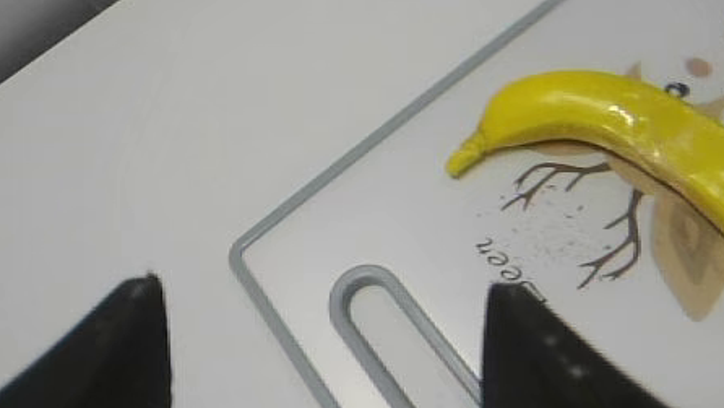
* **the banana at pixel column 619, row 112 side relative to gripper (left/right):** Right.
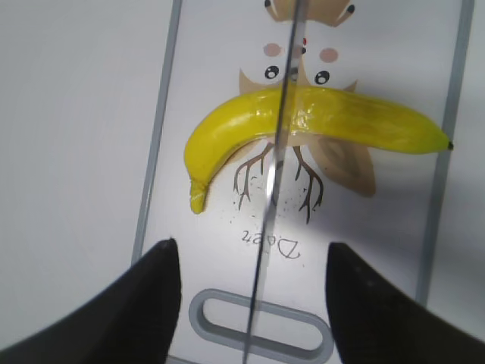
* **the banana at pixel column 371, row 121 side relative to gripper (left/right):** Right.
